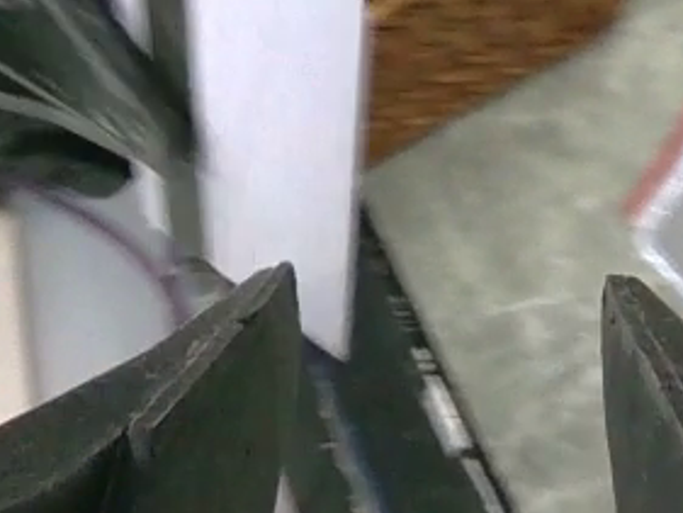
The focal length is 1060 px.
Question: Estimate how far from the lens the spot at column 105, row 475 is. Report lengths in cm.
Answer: 8.3

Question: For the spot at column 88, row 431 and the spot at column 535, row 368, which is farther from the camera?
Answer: spot at column 535, row 368

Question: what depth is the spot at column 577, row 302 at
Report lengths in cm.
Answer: 36.1

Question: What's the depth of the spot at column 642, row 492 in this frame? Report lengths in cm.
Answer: 10.6

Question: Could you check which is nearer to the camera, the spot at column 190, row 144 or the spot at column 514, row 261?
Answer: spot at column 190, row 144

